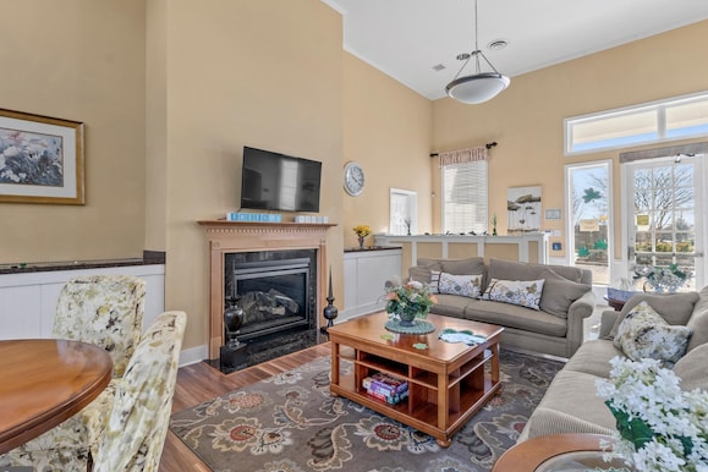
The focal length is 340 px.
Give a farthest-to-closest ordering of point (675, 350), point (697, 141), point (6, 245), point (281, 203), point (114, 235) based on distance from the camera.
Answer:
point (697, 141), point (281, 203), point (114, 235), point (6, 245), point (675, 350)

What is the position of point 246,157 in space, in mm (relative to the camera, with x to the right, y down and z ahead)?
(-1123, -821, 3454)

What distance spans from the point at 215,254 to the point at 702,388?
3308 millimetres

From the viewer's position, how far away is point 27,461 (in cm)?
132

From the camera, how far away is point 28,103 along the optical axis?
8.88 ft

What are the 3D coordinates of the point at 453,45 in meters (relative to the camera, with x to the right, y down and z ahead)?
(1.56, -3.03, 5.42)

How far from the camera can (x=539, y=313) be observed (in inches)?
136

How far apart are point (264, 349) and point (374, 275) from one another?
2323 millimetres

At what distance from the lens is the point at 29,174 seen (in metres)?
2.72

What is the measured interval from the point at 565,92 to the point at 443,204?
2.85m

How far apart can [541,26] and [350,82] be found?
113 inches

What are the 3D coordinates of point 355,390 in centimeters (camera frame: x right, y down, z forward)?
(0, 112, 248)

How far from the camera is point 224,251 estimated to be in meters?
3.32

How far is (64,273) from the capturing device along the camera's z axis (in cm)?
252

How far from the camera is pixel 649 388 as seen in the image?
728mm

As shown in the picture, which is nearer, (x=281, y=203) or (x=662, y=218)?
(x=281, y=203)

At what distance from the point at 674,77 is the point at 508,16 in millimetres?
2633

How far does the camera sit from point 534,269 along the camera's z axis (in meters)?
3.86

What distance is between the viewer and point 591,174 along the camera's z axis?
5748 millimetres

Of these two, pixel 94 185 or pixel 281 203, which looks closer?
pixel 94 185

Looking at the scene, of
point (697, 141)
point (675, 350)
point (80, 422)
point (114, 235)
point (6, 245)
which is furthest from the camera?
point (697, 141)

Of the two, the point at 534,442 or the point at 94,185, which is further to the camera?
the point at 94,185

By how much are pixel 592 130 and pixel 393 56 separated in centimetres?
353
